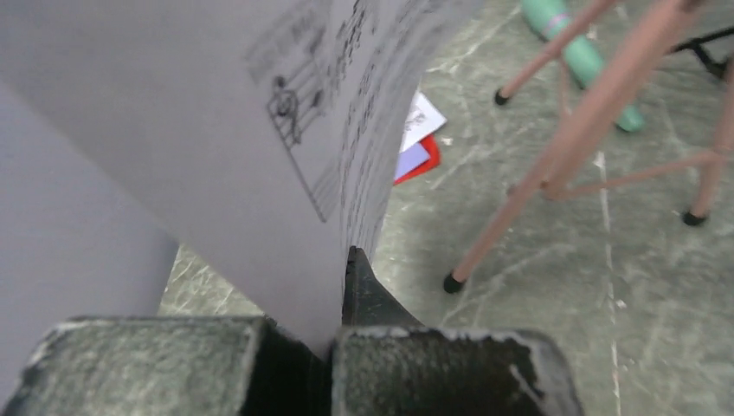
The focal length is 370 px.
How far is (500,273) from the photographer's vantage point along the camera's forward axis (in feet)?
1.33

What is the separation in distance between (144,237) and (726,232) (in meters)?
0.65

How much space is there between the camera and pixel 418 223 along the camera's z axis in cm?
44.2

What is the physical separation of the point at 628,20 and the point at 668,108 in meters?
0.15

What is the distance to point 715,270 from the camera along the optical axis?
37.3cm

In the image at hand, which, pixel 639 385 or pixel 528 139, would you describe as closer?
pixel 639 385

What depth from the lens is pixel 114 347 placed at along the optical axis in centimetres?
3.2

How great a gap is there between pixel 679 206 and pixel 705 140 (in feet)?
0.30

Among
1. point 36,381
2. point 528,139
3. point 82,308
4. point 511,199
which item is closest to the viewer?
point 36,381

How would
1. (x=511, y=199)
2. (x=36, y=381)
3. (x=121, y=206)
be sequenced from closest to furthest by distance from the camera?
(x=36, y=381) < (x=511, y=199) < (x=121, y=206)

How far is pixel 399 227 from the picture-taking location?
1.453 feet

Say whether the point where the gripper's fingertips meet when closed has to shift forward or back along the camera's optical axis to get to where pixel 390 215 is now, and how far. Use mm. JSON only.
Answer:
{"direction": "forward", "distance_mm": 301}

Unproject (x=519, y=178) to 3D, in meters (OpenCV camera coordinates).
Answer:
(0.182, -0.038, 0.442)

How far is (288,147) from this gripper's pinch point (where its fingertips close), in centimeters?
9.0

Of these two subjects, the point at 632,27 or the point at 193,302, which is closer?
the point at 193,302

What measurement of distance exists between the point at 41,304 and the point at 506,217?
0.42 meters

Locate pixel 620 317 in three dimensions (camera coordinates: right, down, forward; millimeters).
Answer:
(255, 108, 371)

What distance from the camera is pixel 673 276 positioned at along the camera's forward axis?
0.38 m

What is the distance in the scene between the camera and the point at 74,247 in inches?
14.47

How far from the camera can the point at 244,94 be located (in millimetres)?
54

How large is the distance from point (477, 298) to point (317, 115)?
370 millimetres

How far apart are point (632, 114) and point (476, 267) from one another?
0.824 ft

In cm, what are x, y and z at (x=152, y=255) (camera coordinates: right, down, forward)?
(-26.6, 5.6, 46.3)

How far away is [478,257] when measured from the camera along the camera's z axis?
1.173 ft

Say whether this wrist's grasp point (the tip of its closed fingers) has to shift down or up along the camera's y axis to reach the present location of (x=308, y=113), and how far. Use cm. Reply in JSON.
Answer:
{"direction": "up", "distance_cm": 3.5}

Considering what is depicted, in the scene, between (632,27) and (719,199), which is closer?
(719,199)

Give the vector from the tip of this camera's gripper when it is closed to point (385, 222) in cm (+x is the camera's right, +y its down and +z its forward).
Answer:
(2.9, -0.3, 29.8)
